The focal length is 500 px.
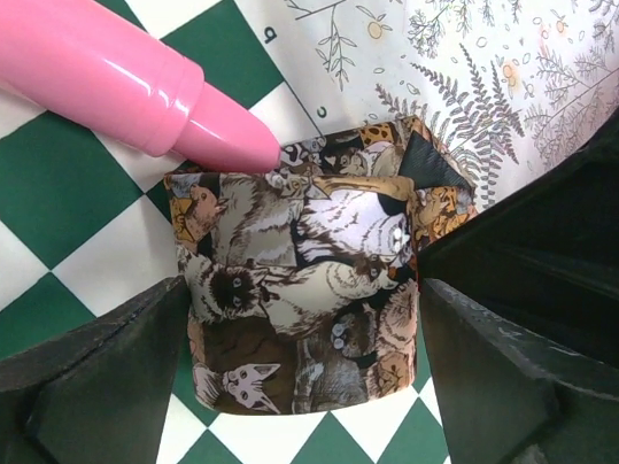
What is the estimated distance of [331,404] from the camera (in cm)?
13.9

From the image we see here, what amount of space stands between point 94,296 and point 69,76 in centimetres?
6.5

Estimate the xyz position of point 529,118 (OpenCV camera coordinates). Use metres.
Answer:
(0.135, -0.069, 0.301)

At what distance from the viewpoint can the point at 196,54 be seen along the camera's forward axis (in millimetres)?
175

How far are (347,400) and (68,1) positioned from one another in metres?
0.13

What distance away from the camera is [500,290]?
0.16m

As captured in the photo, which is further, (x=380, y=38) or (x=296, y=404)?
(x=380, y=38)

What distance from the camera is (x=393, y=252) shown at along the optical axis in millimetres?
142

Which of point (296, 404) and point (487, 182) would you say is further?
point (487, 182)

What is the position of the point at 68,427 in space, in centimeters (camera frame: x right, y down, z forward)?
(-3.8, 3.1, 7.7)

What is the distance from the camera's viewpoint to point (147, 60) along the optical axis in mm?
134

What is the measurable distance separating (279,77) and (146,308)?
116 millimetres

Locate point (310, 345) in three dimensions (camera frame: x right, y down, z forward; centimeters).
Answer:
(0.0, 3.1, 13.6)

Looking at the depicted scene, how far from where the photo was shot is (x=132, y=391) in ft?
0.34

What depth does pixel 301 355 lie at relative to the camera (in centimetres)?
13.6

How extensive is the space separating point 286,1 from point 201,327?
0.14 meters

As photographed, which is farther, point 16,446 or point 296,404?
point 296,404

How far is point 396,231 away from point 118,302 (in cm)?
8.9

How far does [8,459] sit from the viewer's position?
62 millimetres

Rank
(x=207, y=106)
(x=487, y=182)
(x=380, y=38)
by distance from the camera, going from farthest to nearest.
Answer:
1. (x=487, y=182)
2. (x=380, y=38)
3. (x=207, y=106)

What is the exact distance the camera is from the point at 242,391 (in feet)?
0.45

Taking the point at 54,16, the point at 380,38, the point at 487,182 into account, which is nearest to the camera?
the point at 54,16

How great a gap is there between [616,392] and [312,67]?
17.0 cm
